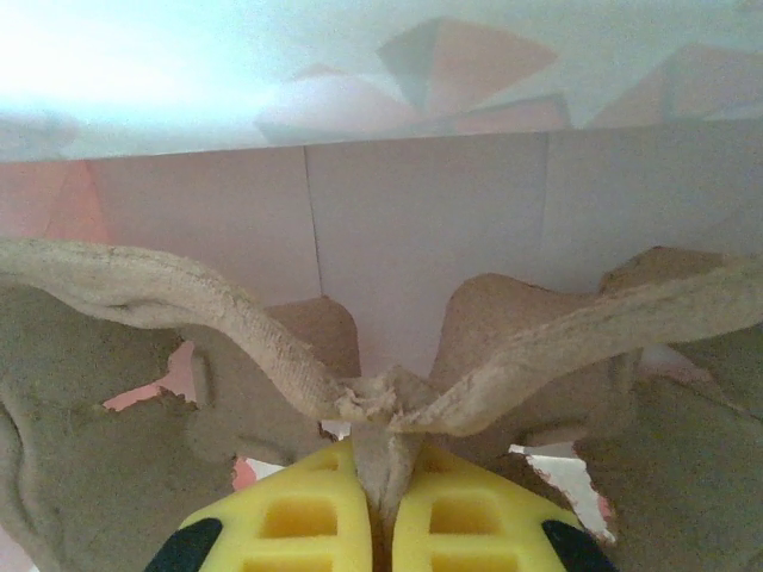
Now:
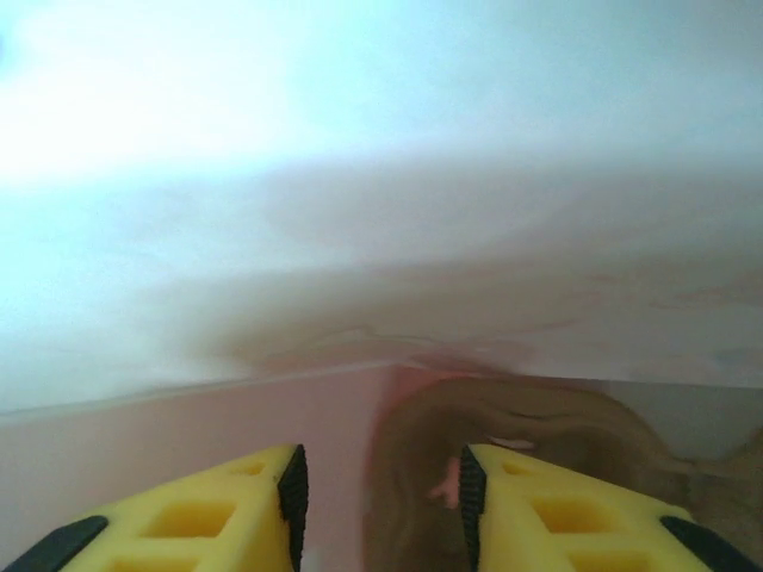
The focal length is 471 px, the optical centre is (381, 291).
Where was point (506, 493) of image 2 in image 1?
on the gripper
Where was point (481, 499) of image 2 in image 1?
on the gripper
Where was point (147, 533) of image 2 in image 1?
on the gripper
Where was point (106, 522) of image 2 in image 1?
on the gripper
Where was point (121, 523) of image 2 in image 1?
on the gripper
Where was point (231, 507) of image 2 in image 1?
on the gripper
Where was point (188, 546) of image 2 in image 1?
on the gripper
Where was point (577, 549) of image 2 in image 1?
on the gripper
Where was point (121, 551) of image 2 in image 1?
on the gripper
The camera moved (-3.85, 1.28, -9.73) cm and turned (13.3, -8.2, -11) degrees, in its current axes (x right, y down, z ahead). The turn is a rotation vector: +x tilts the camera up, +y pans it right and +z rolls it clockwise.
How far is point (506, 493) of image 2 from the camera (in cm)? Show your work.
Same point in image 1: it moves with the camera, so can't triangulate
Depth by eye ≈ 7.0 cm
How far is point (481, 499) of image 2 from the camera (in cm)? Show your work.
Same point in image 1: it moves with the camera, so can't triangulate
Depth by eye ≈ 8.1 cm
